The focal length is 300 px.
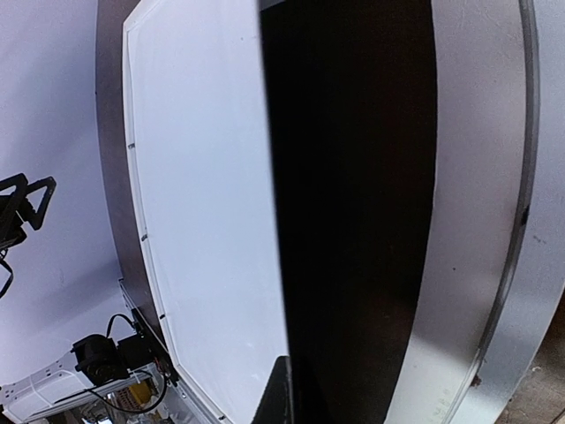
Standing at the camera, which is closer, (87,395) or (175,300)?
(175,300)

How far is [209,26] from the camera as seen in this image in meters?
0.141

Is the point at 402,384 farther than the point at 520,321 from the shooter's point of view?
Yes

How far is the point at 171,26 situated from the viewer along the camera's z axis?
17.5 cm

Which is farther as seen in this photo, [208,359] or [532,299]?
[208,359]

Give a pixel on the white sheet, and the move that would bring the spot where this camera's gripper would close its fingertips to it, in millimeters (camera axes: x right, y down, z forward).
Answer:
(202, 177), offset (-54, -75, 89)

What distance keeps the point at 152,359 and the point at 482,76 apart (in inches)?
23.85

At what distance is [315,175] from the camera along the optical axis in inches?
4.69

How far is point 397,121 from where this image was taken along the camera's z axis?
88mm

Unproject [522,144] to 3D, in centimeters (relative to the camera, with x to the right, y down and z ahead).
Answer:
(6.1, -1.7, 6.0)

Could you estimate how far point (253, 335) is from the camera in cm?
18.1

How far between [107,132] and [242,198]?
393 mm

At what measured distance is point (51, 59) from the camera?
43.2 centimetres

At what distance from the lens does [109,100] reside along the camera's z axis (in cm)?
37.4

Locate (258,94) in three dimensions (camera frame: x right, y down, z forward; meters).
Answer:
(-0.012, -0.050, 0.123)

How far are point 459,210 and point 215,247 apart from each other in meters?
0.148

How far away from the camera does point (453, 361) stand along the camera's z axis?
8.6 cm

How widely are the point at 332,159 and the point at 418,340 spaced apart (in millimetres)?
76
